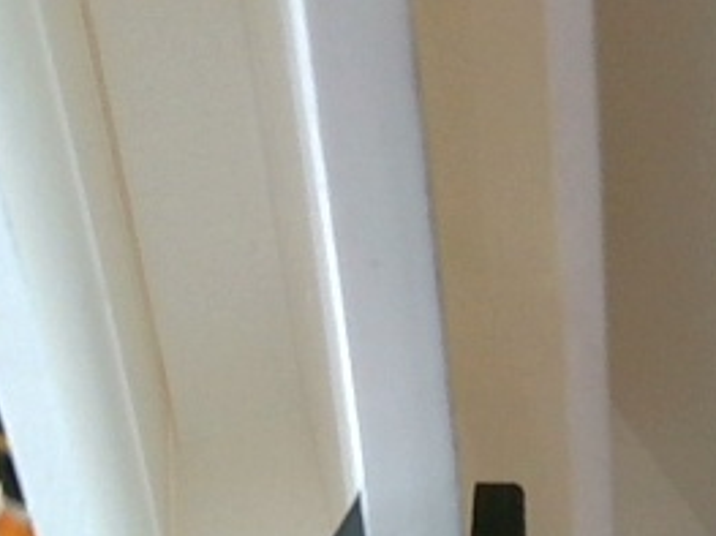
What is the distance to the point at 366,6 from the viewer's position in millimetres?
122

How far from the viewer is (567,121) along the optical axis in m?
0.25

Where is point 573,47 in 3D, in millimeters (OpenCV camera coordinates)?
(50, -52, 241)

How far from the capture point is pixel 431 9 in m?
0.28

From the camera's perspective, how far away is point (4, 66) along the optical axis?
0.774ft

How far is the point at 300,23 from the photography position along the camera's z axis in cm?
12.3

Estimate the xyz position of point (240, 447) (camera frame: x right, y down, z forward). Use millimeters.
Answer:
(-44, 69, 428)

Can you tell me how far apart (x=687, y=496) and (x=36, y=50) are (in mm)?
271

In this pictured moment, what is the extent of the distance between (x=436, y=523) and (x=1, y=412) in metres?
0.14

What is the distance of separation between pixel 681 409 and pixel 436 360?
0.27m

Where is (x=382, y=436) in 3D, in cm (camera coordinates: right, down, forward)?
(0.3, 2.1, 13.6)

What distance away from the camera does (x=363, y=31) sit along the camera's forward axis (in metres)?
0.12

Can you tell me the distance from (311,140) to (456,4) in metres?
0.16

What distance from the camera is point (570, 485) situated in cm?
27.9

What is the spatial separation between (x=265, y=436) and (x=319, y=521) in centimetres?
4.0

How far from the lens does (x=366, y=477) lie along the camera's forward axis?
13.8 centimetres

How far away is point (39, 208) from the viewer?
253 millimetres
